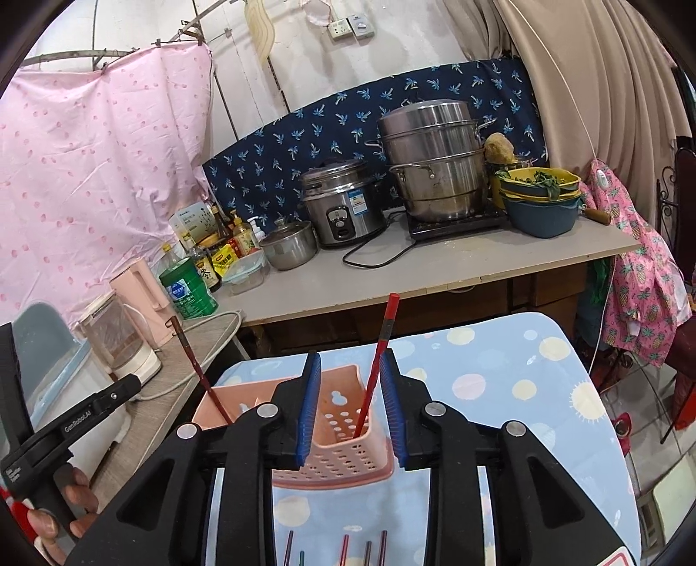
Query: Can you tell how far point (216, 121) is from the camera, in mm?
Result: Approximately 1000 mm.
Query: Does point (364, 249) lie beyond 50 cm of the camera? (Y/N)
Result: Y
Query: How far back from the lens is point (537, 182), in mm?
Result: It's 474 mm away.
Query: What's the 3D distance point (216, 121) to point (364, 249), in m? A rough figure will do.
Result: Straight line: 1.01 m.
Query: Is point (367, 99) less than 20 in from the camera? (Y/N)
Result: N
